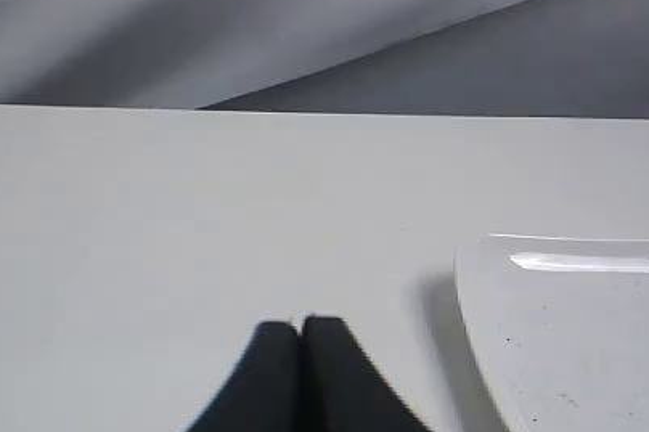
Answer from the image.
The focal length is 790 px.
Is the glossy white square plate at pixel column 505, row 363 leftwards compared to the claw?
no
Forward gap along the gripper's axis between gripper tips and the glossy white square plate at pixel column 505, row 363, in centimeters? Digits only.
24.8
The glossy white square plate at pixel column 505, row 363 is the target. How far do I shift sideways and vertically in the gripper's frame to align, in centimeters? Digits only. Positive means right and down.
[10.6, 14.9]
